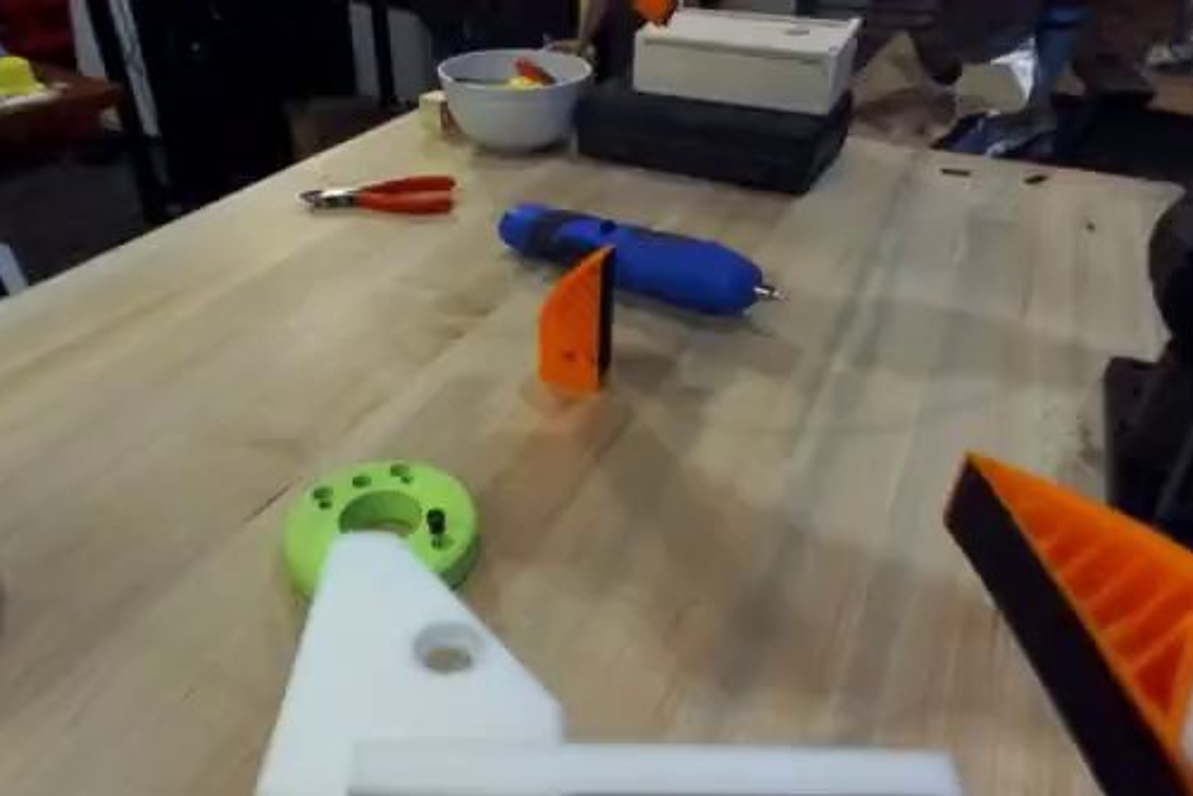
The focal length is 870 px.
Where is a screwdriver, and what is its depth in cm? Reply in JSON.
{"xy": [682, 270], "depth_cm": 58.1}
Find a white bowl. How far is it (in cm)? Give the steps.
Position in the image: (517, 120)
Endpoints: (448, 101), (575, 101)
Span in pixels = 575 − 448 = 127 px
Physical span ≈ 12.2 cm
Distance = focal length × physical span / span in pixels = 870 × 12.2 / 127 = 83.6 cm
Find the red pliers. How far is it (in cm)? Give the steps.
Position in the image: (415, 194)
Endpoints: (303, 195), (451, 195)
Span in pixels = 451 − 303 = 148 px
Physical span ≈ 12.9 cm
Distance = focal length × physical span / span in pixels = 870 × 12.9 / 148 = 75.8 cm
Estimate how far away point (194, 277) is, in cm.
64.9
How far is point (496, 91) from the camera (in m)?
0.805
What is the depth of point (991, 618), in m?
0.379
